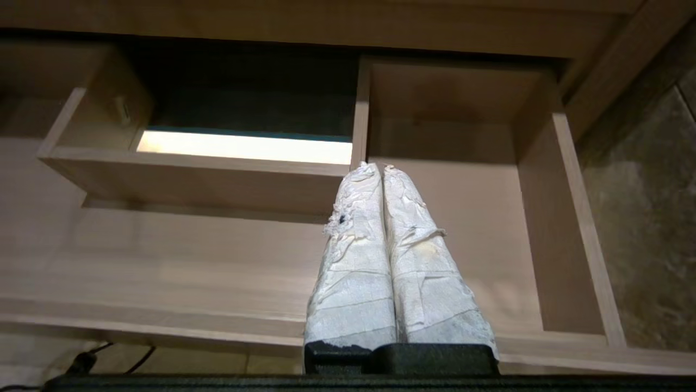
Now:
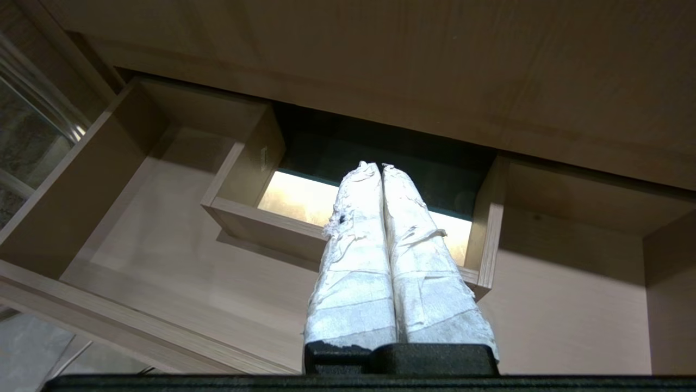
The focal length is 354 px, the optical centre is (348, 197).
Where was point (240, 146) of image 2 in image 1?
[81, 90]
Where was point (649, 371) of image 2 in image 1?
[526, 235]
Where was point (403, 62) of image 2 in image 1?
out of view
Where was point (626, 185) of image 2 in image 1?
[479, 66]
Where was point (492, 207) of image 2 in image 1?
[357, 107]
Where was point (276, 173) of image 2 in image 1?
[147, 131]
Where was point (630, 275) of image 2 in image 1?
[503, 158]
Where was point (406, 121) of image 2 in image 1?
[254, 29]
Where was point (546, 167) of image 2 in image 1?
[406, 62]
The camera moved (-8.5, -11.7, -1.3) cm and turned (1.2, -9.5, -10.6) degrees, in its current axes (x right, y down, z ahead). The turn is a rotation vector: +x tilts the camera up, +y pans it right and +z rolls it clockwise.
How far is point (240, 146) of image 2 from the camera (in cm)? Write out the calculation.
In image 1: (81, 90)
Lens distortion: small
Without the rotation = (81, 90) rotated by (-1.2, 9.5, 10.6) degrees = (185, 70)
Disparity in y = 70 - 146 = -76 px
Pixels from centre = 70 - 197 = -127 px
Depth = (focal length · move down - pixels from centre · move ahead) / disparity = (354 · (-11.7) - (-127) · (-1.3)) / (-76) = (-4141.8 - 165.1) / (-76) = -4306.9 / (-76) = 56.7 cm
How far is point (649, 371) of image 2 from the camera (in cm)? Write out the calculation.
In image 1: (526, 235)
Lens distortion: small
Without the rotation = (526, 235) rotated by (-1.2, 9.5, 10.6) degrees = (595, 288)
Disparity in y = 288 - 371 = -83 px
Pixels from centre = 288 - 197 = 91 px
Depth = (focal length · move down - pixels from centre · move ahead) / disparity = (354 · (-11.7) - 91 · (-1.3)) / (-83) = (-4141.8 - (-118.3)) / (-83) = -4023.5 / (-83) = 48.5 cm
